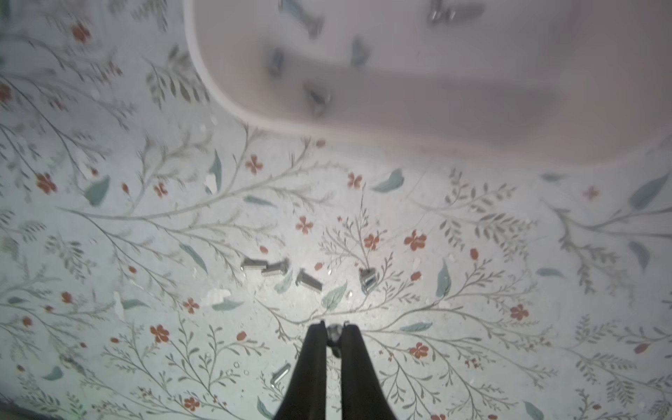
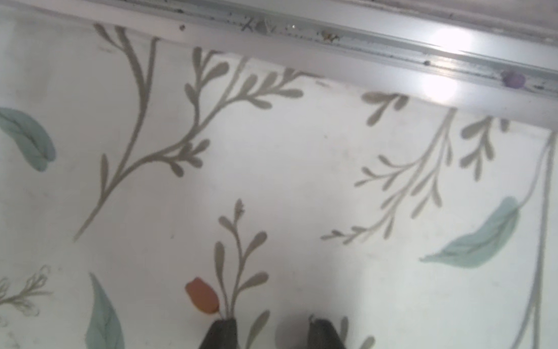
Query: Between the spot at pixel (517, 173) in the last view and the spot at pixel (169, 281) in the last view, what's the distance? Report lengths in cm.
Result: 10.0 cm or so.
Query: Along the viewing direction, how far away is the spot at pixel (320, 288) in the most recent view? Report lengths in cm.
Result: 9.9 cm, roughly.
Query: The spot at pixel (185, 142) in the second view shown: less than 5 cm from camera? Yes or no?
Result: no
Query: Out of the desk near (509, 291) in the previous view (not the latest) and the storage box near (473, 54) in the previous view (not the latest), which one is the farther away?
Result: The desk, it's more distant.
